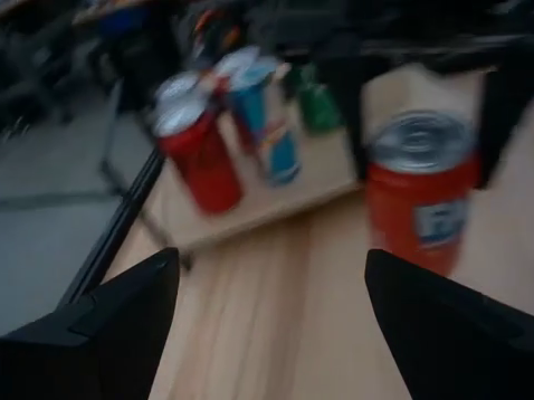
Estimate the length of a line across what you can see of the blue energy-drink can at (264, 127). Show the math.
Actual size ~ 13.7 cm
Edges: (251, 65), (276, 184)
Apparent size = sqrt((276 - 251)**2 + (184 - 65)**2) = 122 px
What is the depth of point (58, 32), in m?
3.293
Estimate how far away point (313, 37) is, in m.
0.192
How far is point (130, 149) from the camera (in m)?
2.691
